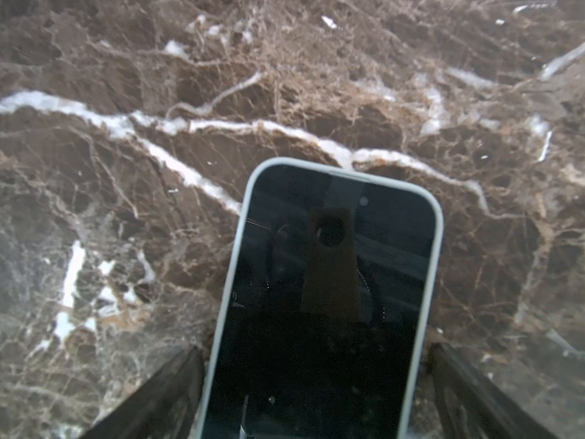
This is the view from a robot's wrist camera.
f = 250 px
What distance is the pale grey phone case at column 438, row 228 from the robot's fingertips? Use millimeters. Tell me briefly.
Approximately 64 mm.
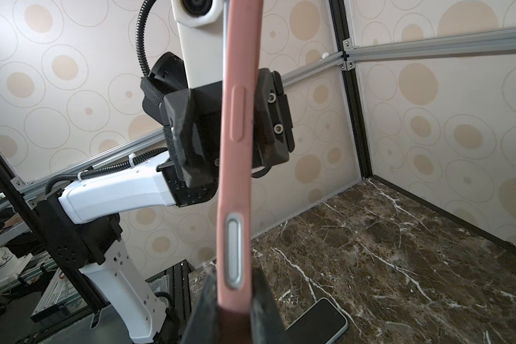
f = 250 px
What distance is the pink phone case at column 240, row 58 from the robot's fingertips? Use millimeters. Tell me briefly.
Approximately 79 mm.
